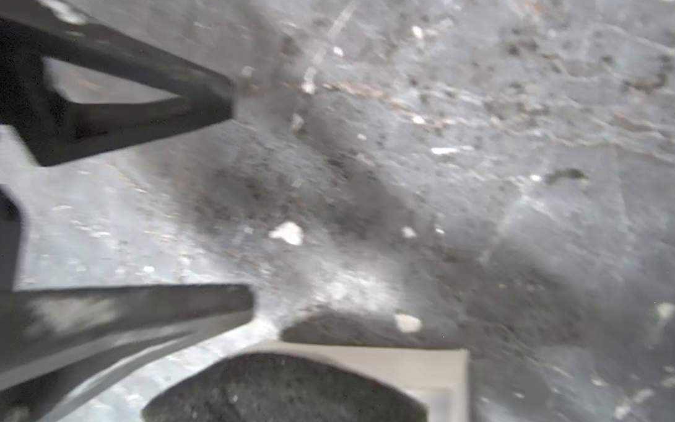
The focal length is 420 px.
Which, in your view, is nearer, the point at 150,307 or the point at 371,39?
the point at 150,307

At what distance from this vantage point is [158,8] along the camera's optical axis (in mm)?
180

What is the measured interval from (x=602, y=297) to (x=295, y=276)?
94mm

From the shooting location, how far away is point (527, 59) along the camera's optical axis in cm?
12.1

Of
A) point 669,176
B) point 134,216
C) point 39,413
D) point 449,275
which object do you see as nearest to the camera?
point 39,413

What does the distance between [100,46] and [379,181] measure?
0.09 metres

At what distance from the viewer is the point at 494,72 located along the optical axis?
0.12m

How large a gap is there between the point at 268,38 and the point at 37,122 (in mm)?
82

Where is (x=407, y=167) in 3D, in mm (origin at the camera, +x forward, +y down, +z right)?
(136, -13, 22)

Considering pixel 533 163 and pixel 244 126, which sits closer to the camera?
pixel 533 163

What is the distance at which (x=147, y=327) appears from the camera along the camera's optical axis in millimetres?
86

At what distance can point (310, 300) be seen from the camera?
0.498 ft

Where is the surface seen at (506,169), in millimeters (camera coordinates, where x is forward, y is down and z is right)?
(124, -11, 48)

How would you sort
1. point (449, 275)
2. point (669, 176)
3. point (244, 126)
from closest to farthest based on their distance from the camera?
point (669, 176) < point (449, 275) < point (244, 126)

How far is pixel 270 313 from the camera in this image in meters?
0.16

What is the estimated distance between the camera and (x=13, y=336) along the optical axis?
7.3cm

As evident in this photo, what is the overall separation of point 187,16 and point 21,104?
8.0cm

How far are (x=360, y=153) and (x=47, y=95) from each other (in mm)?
99

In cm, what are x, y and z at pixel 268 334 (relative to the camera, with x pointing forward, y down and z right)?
(15.9, 4.5, -2.8)

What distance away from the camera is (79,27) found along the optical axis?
0.11 metres

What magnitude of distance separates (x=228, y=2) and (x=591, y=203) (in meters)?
0.14

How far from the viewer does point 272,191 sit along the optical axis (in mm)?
157

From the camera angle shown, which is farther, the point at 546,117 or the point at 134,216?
the point at 134,216
